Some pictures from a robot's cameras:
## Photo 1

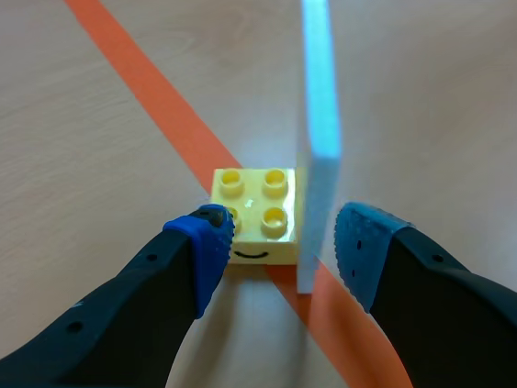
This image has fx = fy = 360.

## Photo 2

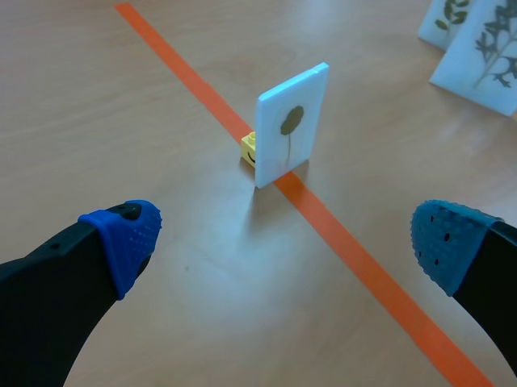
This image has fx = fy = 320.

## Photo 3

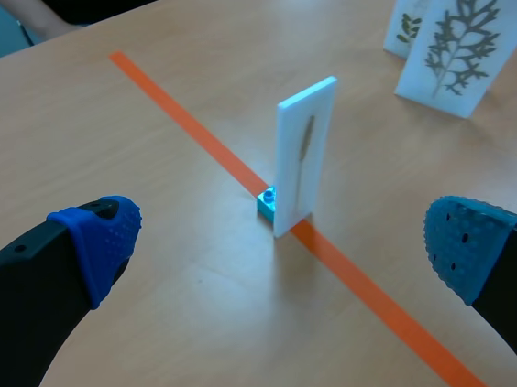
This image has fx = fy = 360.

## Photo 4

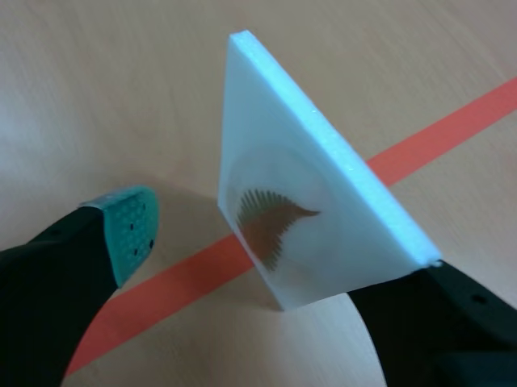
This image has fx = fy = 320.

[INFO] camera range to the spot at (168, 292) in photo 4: 0.155 metres
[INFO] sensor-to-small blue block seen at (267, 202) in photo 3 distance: 0.325 metres
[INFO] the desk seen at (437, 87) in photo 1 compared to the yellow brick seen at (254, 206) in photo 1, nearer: the yellow brick
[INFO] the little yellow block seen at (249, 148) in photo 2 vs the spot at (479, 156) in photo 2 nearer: the little yellow block seen at (249, 148) in photo 2
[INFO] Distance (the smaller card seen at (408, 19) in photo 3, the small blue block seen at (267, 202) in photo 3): 0.329 metres
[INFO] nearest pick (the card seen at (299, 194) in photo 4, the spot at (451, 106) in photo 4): the card seen at (299, 194) in photo 4
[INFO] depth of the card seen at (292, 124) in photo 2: 0.215 metres
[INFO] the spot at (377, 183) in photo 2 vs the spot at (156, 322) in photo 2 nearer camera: the spot at (156, 322) in photo 2
